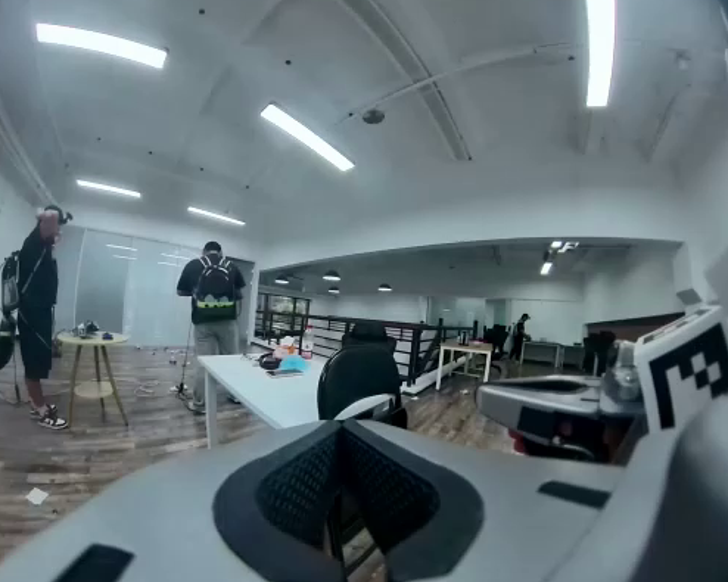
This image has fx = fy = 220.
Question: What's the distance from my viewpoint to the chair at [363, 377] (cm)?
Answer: About 74.0 cm from the camera.

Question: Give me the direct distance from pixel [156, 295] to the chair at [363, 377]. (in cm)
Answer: About 568.6 cm, straight-line.

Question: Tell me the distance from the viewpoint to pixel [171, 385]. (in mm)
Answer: Its depth is about 2103 mm.

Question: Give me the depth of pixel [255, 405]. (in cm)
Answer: That's 59.0 cm.

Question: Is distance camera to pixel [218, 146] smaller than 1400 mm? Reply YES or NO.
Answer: NO

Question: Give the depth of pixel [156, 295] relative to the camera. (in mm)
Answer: Roughly 3903 mm.

